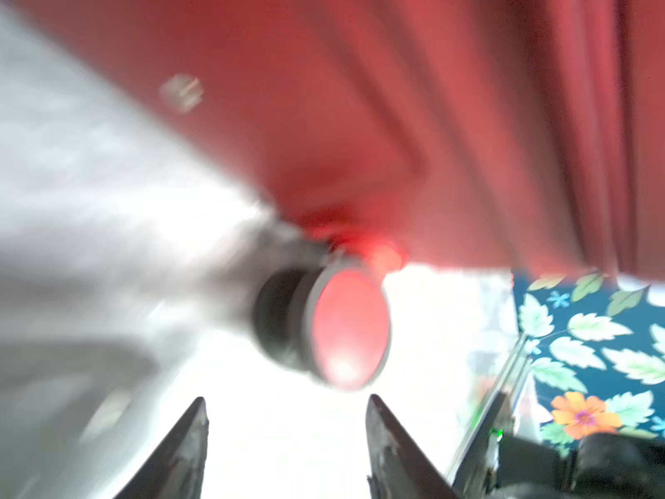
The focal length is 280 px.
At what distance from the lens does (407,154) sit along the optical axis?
0.283 ft

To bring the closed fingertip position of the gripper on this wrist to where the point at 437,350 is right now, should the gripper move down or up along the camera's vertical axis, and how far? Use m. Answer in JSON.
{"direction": "down", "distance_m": 0.046}

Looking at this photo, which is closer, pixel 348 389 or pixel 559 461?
pixel 348 389

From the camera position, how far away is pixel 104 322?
90mm

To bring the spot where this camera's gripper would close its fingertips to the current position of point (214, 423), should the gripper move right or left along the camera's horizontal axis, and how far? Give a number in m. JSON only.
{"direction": "left", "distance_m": 0.039}

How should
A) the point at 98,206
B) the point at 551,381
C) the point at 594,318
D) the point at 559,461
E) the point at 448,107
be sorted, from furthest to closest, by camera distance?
1. the point at 551,381
2. the point at 594,318
3. the point at 559,461
4. the point at 98,206
5. the point at 448,107

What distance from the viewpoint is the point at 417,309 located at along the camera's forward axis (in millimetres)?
280

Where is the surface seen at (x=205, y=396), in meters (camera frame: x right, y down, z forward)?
(-0.057, 0.062, 0.117)

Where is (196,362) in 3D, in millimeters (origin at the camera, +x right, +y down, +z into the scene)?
(-61, 47, 115)

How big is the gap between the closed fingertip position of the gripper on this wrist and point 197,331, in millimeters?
54

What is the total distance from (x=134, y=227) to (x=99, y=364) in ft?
0.160

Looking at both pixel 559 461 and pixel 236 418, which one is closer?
pixel 236 418

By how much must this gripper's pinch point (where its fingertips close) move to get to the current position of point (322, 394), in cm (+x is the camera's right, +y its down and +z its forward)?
(0.8, 3.2, 8.1)

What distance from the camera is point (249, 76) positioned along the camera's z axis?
0.239ft

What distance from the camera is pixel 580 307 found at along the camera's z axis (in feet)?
1.887

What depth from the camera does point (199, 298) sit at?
11.8 cm

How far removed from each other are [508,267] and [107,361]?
0.159 m

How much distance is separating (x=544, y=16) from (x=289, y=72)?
0.160ft

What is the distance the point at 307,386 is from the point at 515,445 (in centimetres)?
28.6

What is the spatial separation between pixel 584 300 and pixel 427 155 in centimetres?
64.9

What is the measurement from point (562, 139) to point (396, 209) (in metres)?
0.053

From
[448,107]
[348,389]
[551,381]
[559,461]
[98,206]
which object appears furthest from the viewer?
[551,381]

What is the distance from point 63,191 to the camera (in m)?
0.084

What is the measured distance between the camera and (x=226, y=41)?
6.5cm

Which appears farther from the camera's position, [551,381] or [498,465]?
[551,381]

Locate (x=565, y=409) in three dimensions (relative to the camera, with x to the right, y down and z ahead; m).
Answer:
(0.436, 0.285, 0.601)

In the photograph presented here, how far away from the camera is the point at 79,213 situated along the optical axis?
3.40 inches
